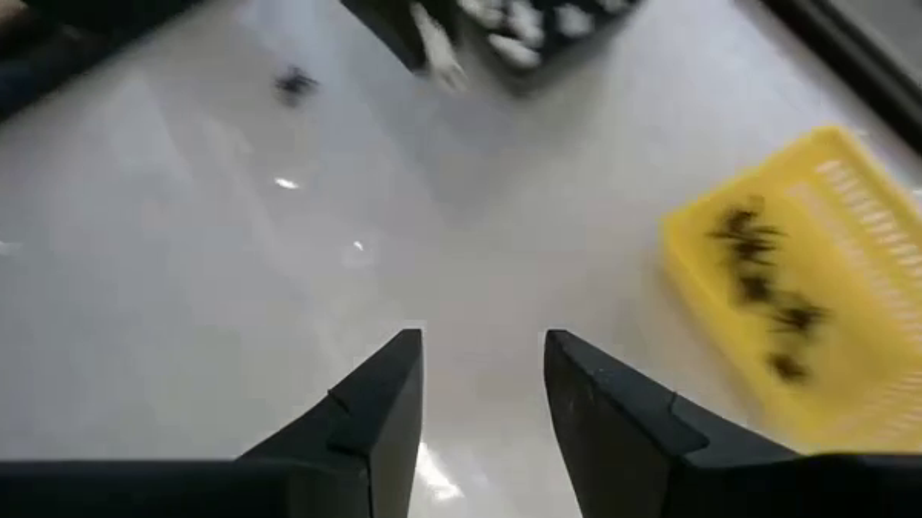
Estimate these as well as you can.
in-plane offset from the tool axis to the yellow basket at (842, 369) - Right 21 centimetres / down 9 centimetres
